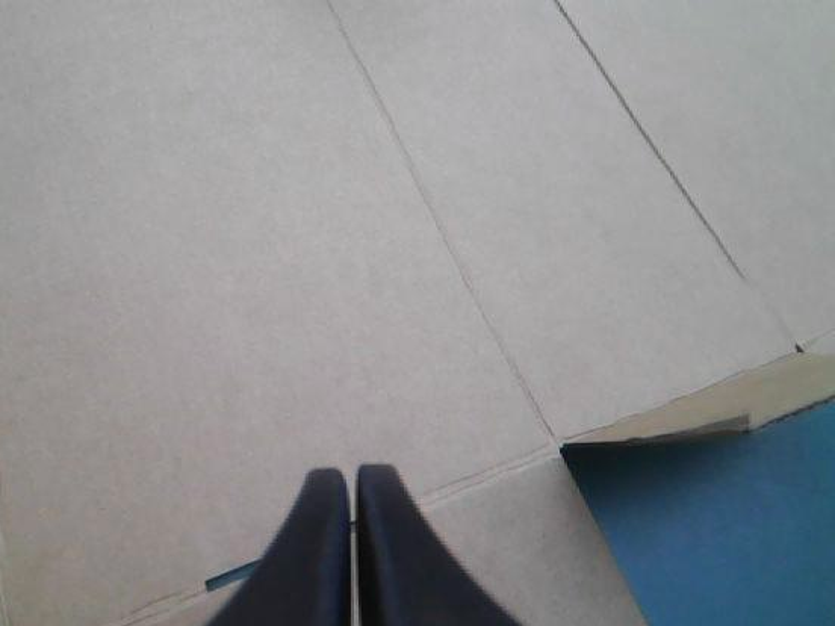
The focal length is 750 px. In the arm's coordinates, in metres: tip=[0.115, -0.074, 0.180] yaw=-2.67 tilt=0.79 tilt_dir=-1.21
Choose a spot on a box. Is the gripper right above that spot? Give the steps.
Box: pixel (245, 229)
Going straight down, the gripper lands at: (312, 591)
Error right in the picture ≈ -0.023 m
Error up in the picture ≈ 0.125 m
Picture right, in the arm's axes = (cos(yaw), sin(yaw)) = (cos(-2.67), sin(-2.67)) = (-0.891, -0.454)
Picture up, in the arm's axes = (-sin(yaw), cos(yaw)) = (0.454, -0.891)
Move = error right * picture right + error up * picture up = -0.023 * (-0.891, -0.454) + 0.125 * (0.454, -0.891) = (0.077, -0.101) m
Goal = tip + move = (0.115, -0.074) + (0.077, -0.101) = (0.192, -0.175) m
Length of the move = sqrt(0.077^2 + (-0.101)^2) = 0.127 m
Lined up (within 0.02 m)? 0.127 >= 0.02, so no
